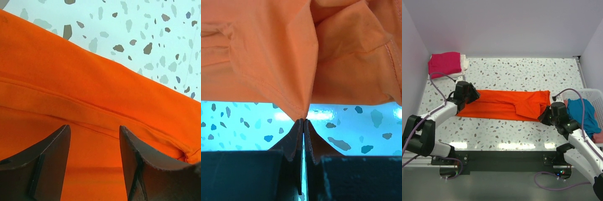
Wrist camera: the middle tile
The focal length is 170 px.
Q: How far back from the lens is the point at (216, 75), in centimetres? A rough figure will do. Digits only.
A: 29
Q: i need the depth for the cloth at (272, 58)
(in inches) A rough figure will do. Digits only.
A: 7
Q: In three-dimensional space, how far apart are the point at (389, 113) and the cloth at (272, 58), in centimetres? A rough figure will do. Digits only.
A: 14
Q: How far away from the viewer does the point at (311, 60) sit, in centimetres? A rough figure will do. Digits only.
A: 17
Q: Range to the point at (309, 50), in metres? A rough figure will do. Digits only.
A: 0.17
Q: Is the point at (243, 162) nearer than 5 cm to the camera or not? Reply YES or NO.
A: YES
